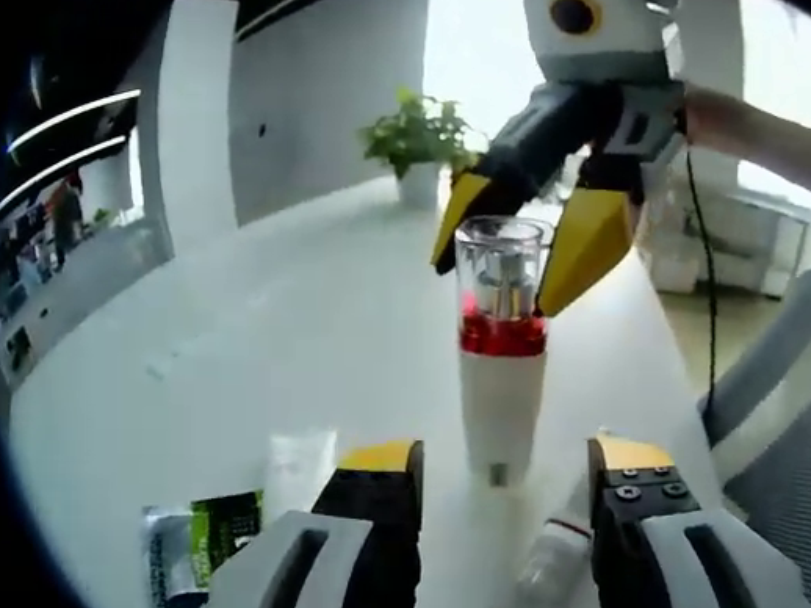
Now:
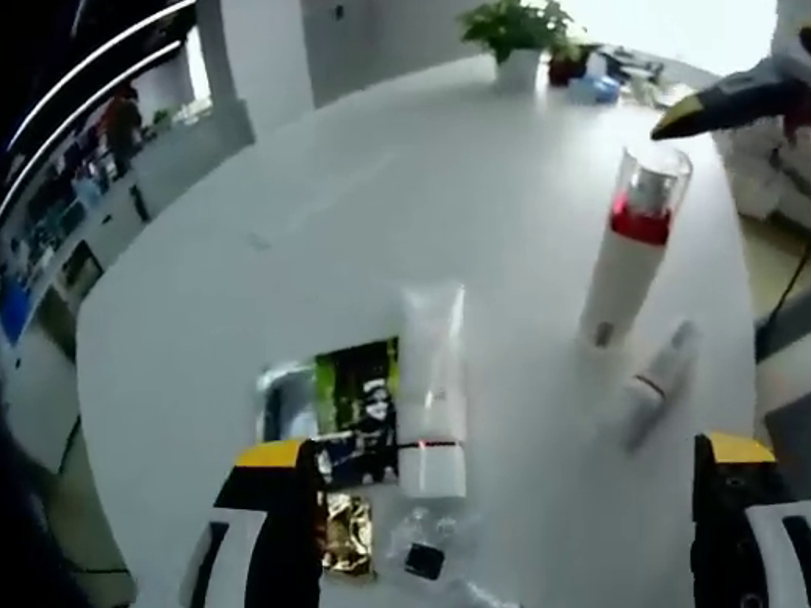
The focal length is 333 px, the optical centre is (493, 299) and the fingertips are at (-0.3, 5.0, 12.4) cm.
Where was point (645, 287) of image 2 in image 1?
[533, 410]
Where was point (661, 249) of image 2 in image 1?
[540, 359]
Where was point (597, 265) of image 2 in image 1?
[463, 394]
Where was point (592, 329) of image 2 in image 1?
[483, 471]
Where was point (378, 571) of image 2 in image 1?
out of view
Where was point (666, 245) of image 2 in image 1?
[545, 352]
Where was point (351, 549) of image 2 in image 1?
out of view
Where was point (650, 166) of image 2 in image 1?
[498, 249]
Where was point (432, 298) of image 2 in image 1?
[301, 445]
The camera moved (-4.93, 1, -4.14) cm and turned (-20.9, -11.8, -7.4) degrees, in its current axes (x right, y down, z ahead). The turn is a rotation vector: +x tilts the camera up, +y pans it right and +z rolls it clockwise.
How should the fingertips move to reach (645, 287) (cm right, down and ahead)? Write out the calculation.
Same point in image 1: (533, 410)
Lens distortion: too large to triangulate
Depth by eye ≈ 19.4 cm
Right of the camera ≈ 9.6 cm
Down from the camera ≈ -0.8 cm
Offset = (right, down, depth) − fingertips = (9.6, -0.8, 19.4) − (-0.3, 5.0, 12.4) = (9.9, -5.8, 7.0) cm
Is that point where the fingertips would close? no
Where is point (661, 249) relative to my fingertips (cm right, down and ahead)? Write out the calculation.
Same point in image 1: (540, 359)
Lens distortion: too large to triangulate
Depth by eye ≈ 17.1 cm
Right of the camera ≈ 9.6 cm
Down from the camera ≈ -2.8 cm
Offset = (right, down, depth) − fingertips = (9.6, -2.8, 17.1) − (-0.3, 5.0, 12.4) = (9.9, -7.8, 4.7) cm
Is that point where the fingertips would close? no
